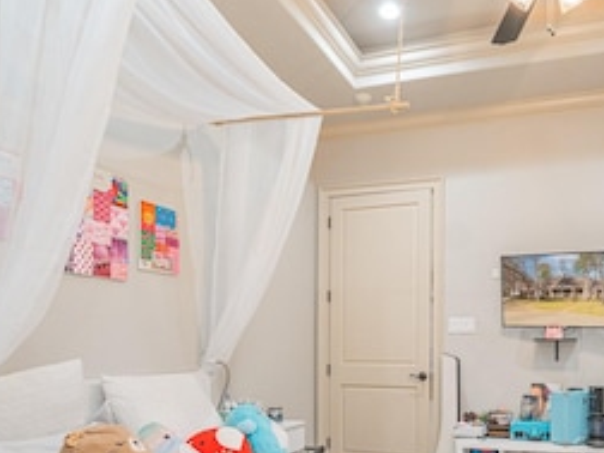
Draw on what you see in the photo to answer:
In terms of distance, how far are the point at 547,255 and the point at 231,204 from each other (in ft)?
7.12

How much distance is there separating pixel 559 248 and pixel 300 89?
2.15m

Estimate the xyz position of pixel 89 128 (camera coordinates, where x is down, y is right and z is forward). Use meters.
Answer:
(-0.23, -0.53, 1.74)

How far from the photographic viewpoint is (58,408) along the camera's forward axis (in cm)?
221

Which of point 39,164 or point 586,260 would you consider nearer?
point 39,164

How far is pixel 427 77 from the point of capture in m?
3.82

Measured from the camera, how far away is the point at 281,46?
364 cm

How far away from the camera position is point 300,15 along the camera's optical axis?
3.38 m

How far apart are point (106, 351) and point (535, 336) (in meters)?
2.73

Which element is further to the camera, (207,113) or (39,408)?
(207,113)

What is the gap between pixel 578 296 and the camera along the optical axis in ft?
11.2

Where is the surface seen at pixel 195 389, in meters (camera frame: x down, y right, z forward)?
(0.82, -0.48, 2.72)

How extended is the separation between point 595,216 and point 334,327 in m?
2.21

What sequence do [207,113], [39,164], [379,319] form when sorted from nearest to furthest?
[39,164], [207,113], [379,319]

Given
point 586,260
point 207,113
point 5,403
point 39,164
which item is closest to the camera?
point 39,164

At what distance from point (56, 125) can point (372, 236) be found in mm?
2984

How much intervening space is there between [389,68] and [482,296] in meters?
1.72

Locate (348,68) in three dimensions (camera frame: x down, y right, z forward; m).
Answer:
(-1.00, 0.39, 3.95)

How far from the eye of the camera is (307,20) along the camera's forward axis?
3.45m

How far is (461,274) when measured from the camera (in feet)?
13.1

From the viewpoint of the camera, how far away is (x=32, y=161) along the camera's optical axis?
1754 millimetres

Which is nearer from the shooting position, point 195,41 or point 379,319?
point 195,41

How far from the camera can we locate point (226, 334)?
296 cm
